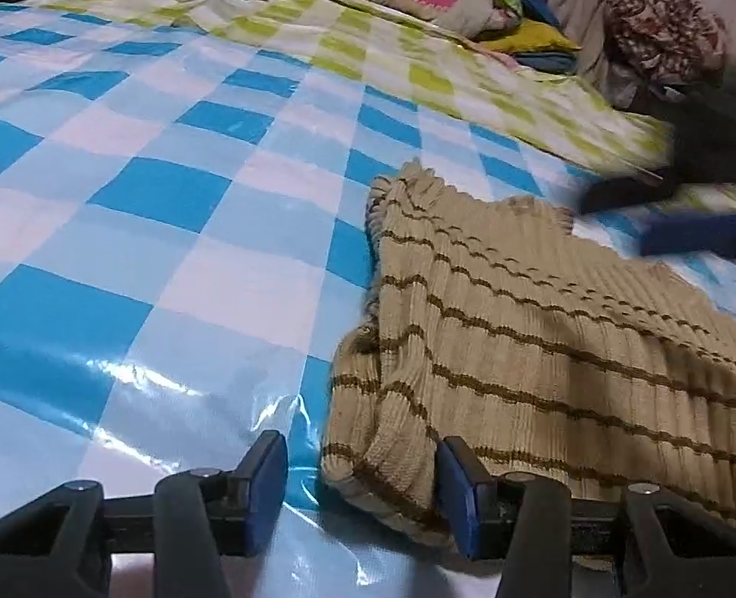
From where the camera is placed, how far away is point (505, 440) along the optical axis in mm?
178

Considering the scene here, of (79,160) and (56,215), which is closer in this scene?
(56,215)

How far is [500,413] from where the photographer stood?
0.18 meters

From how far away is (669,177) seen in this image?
145mm

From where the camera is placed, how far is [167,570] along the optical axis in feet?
0.22

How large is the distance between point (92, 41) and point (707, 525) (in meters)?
0.53

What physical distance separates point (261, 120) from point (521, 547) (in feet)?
1.13

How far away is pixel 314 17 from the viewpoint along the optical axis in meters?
0.79

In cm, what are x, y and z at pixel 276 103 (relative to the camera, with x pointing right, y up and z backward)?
(-6.8, 14.7, -41.0)

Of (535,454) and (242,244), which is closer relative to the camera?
(535,454)

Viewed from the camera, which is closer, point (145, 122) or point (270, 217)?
point (270, 217)

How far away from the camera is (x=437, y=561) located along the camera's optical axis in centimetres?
15.6

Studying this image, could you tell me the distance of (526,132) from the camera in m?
0.62

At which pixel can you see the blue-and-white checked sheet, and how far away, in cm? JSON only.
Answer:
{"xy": [111, 258], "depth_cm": 20.3}

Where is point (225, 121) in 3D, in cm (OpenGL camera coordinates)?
(-9.1, 11.3, -34.6)

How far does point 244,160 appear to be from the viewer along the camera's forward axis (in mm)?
309

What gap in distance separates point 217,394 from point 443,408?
0.231ft
